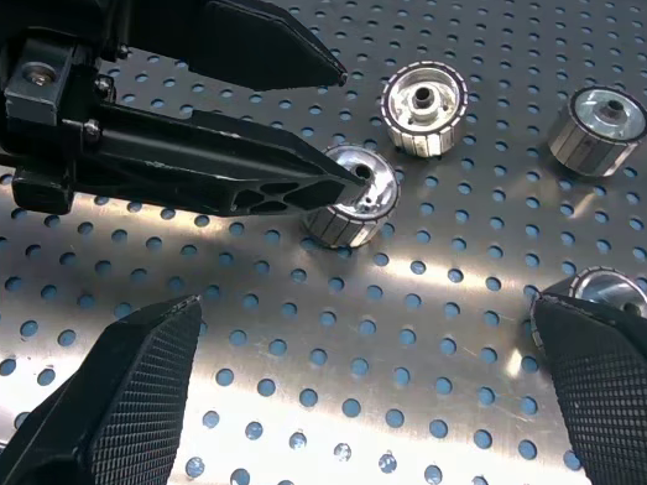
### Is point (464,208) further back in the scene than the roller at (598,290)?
Yes.

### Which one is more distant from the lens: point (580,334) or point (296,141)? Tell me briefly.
It would be point (296,141).

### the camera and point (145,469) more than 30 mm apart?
Yes.

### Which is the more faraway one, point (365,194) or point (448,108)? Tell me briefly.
Point (448,108) is the more distant one.

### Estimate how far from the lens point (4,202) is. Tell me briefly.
The camera is 234 mm from point (4,202).

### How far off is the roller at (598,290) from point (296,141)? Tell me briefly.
Looks like 138 mm.

